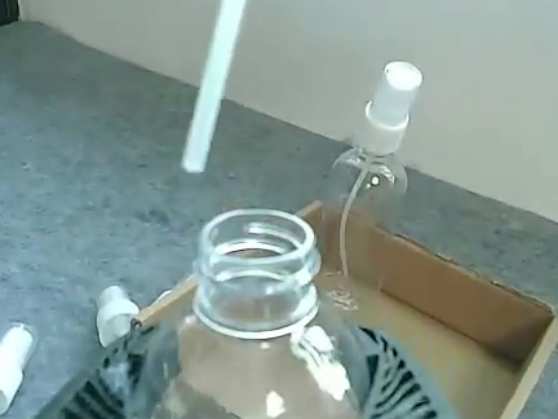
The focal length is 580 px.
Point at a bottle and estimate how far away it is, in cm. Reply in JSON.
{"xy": [246, 398], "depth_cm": 9.5}
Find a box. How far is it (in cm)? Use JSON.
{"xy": [485, 339], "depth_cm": 32.5}
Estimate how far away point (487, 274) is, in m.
0.39
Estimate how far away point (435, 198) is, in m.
0.46
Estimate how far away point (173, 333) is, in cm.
10.3
